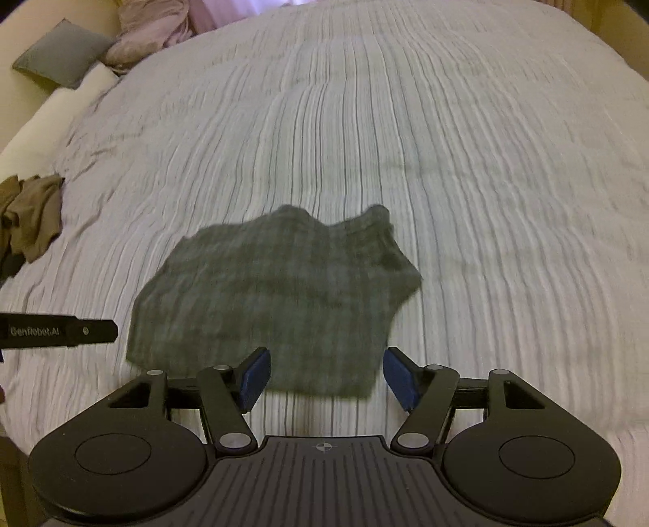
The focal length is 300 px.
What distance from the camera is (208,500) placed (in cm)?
3.9

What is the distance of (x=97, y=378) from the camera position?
1.067ft

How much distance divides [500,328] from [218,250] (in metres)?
0.317

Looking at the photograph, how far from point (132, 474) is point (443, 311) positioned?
275mm

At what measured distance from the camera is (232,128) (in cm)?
47.5

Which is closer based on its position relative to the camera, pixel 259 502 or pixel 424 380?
pixel 259 502

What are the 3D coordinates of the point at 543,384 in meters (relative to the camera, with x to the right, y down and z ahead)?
(0.216, 0.097, 0.211)

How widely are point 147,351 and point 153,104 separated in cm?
71.1

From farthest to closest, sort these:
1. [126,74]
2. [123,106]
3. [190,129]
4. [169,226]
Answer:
[126,74]
[123,106]
[190,129]
[169,226]

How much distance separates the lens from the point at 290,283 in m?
0.302

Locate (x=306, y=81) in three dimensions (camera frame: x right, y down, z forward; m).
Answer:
(-0.013, -0.386, 0.493)

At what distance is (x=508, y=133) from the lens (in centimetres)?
33.7

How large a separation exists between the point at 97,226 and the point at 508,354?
664 millimetres

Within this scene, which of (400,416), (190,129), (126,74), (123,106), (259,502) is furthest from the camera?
(126,74)

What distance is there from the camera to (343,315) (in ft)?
0.918

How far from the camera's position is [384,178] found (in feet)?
1.140

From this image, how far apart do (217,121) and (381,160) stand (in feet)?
1.107

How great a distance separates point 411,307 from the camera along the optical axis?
0.276 meters

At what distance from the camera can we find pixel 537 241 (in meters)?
0.268

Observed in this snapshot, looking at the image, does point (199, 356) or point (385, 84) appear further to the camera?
point (385, 84)

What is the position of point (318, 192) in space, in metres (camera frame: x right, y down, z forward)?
(0.006, -0.108, 0.360)

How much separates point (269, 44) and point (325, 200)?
25.16 inches

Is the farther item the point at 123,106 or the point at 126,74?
the point at 126,74
